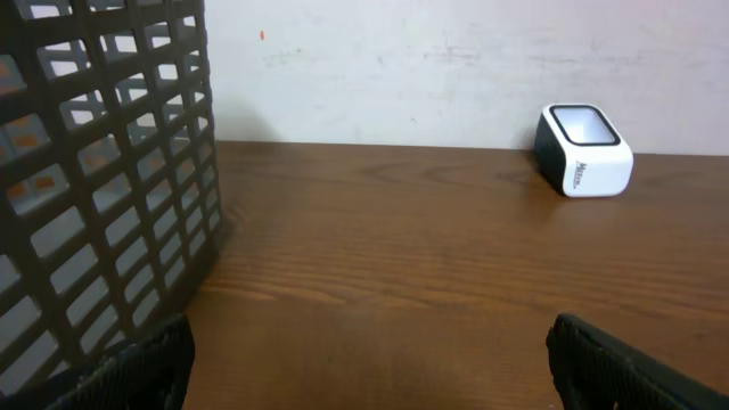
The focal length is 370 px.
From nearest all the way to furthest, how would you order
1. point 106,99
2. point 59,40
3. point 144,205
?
point 59,40 < point 106,99 < point 144,205

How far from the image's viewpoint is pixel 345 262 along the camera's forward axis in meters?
0.369

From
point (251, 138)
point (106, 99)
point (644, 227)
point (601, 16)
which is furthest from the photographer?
point (251, 138)

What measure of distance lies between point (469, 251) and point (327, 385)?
200mm

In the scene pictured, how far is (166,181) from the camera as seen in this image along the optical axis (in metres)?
0.261

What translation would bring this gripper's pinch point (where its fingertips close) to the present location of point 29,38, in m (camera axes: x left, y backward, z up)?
(0.134, -0.051, 0.101)

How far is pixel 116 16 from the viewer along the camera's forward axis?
188mm

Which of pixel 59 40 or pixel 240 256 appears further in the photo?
pixel 240 256

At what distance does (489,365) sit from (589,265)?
169 millimetres

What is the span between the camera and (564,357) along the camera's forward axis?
0.086 meters

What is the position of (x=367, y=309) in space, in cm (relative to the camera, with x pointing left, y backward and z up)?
(0.0, -31.7, -8.9)

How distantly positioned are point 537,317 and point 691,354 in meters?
0.110

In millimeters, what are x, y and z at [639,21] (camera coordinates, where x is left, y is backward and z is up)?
(-371, -499, 252)

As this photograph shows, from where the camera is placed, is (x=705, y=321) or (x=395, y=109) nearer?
(x=705, y=321)

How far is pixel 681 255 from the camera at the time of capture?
0.376 metres

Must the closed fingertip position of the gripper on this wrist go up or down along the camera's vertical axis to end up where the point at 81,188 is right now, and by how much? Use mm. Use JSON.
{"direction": "up", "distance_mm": 42}

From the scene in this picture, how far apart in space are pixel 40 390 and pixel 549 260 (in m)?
0.392

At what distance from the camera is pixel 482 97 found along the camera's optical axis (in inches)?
22.39

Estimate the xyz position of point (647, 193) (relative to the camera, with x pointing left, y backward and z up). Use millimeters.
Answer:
(-370, -483, 17)

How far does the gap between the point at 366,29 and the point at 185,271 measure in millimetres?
410

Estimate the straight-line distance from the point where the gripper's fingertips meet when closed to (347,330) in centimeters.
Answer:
21.4

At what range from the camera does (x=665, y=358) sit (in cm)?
27.6

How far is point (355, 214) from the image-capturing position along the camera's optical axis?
44.2cm

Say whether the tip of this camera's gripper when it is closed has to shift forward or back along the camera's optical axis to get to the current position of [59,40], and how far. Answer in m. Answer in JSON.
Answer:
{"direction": "forward", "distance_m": 0.064}

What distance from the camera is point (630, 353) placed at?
0.234 ft

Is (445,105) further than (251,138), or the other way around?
(251,138)

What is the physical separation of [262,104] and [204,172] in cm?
32.1
